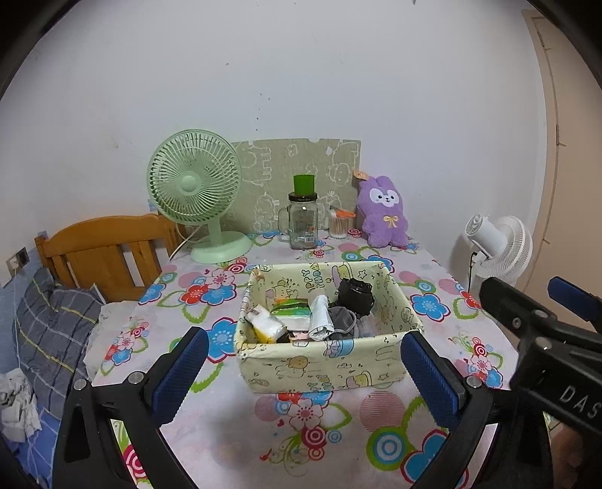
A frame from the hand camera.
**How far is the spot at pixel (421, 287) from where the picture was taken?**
43.9 cm

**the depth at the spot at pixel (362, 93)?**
53.0 cm

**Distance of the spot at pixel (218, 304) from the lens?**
40.7 cm

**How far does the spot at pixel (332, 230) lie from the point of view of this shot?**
66.6 cm

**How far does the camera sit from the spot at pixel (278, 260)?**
55.0 cm

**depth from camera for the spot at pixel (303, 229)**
57.0 cm

